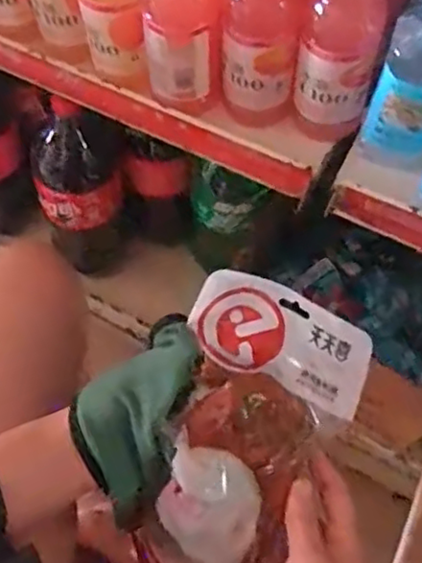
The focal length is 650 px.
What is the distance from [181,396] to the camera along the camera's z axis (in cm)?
43.5

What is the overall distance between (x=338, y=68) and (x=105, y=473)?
344mm

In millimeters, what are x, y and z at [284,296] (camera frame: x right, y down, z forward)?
(51, 10, 456)

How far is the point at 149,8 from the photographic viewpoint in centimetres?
50.8

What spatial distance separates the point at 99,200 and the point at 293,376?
0.39m

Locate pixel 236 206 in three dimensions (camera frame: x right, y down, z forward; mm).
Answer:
(29, -87, 752)

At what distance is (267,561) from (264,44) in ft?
1.24

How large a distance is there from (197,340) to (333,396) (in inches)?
4.23

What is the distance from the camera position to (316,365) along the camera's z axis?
1.520 feet

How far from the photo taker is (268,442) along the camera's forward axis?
0.43 m

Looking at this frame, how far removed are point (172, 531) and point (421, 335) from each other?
0.45 m

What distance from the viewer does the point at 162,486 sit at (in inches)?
17.19

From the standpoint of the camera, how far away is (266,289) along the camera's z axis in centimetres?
45.1

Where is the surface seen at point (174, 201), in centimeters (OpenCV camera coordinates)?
(-4.8, -10.3, 83.6)

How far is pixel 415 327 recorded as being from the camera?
78.8 cm

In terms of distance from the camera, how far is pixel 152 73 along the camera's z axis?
54.5 cm

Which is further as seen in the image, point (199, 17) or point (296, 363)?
point (199, 17)

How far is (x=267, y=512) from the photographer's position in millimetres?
444

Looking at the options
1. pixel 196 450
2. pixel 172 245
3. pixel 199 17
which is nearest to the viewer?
pixel 196 450

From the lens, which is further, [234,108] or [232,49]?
[234,108]

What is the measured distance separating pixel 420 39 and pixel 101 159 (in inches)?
16.72

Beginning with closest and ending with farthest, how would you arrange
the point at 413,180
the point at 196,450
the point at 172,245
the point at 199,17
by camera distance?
the point at 196,450 → the point at 199,17 → the point at 413,180 → the point at 172,245

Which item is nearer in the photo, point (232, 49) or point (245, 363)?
point (245, 363)
